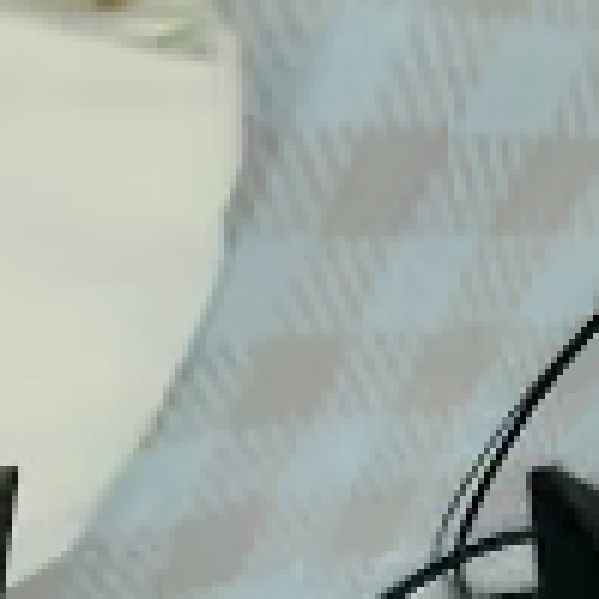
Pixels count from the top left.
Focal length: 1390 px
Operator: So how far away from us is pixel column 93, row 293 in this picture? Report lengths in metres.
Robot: 0.380 m.
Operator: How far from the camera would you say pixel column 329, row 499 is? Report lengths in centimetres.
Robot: 53.3 cm.
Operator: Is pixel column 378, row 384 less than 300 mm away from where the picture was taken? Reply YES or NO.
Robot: NO.
